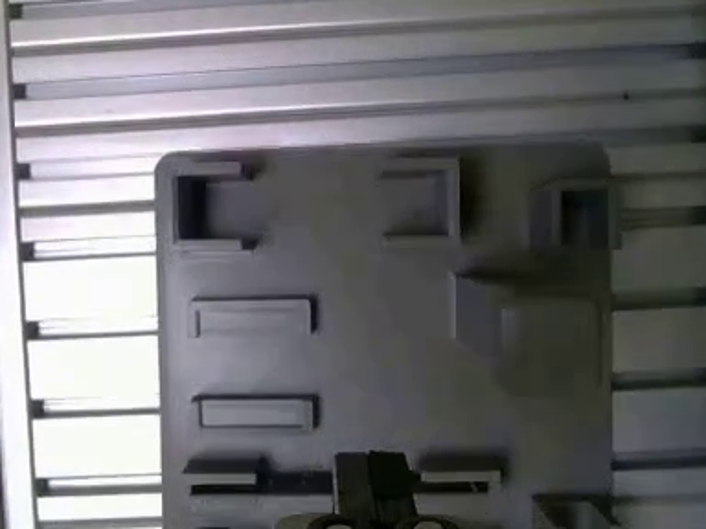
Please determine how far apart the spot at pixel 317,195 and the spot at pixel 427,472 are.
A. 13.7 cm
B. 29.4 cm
A
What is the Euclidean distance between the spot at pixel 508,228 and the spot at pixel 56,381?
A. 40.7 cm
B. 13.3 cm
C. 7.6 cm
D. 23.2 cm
D
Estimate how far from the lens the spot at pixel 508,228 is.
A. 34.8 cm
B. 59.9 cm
A
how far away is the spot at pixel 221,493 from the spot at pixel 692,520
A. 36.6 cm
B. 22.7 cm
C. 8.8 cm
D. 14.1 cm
B
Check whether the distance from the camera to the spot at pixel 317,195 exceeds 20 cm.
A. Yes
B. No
A
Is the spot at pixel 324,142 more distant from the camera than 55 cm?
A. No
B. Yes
A
